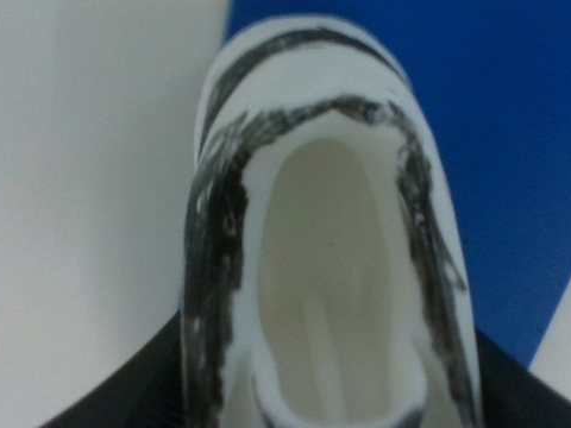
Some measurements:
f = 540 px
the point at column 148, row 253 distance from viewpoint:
160 mm.
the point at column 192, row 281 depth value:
89 mm.
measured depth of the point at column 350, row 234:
98 mm.
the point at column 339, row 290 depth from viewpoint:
100 mm.
